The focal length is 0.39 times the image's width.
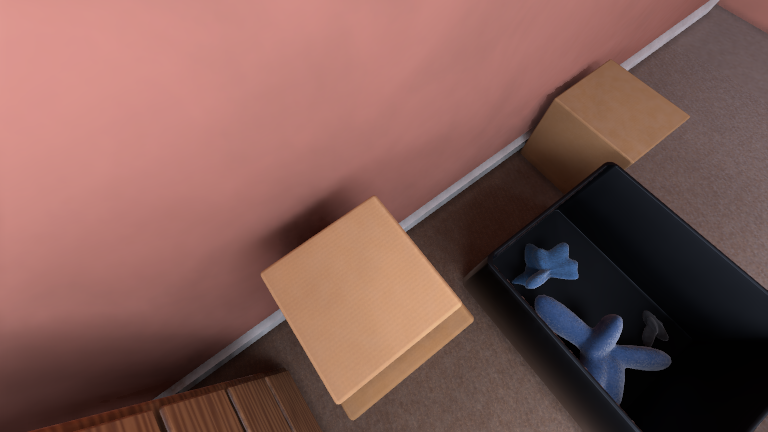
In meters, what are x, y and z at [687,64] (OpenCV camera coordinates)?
(2.048, -1.022, 2.139)

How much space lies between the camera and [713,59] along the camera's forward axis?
2.144 metres

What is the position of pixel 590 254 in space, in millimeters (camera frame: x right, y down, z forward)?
(1102, 205, 1691)

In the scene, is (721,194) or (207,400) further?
(721,194)

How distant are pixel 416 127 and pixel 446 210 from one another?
0.904 m

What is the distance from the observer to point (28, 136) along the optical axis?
399 millimetres

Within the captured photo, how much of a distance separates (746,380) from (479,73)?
56.75 inches

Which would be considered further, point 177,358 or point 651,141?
point 651,141

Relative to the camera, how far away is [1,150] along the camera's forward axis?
393 mm

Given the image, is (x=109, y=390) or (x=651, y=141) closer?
(x=109, y=390)

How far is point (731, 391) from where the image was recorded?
1.135 meters

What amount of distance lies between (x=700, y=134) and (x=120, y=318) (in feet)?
9.689

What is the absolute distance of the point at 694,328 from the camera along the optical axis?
147.5cm

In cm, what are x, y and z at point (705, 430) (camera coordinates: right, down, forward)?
(108.9, 72.6, 107.4)

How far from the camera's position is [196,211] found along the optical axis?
68.8cm

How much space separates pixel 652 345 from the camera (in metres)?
1.522

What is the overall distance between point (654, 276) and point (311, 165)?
5.451 ft

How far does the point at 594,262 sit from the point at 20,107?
205.1 centimetres

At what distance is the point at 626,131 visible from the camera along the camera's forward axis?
1.423 meters

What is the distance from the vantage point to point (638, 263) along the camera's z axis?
1.527 m

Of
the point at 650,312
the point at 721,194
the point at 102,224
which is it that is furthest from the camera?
the point at 721,194

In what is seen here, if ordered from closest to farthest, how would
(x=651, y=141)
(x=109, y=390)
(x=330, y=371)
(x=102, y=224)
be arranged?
1. (x=102, y=224)
2. (x=330, y=371)
3. (x=109, y=390)
4. (x=651, y=141)

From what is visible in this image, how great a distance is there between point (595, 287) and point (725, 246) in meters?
0.768
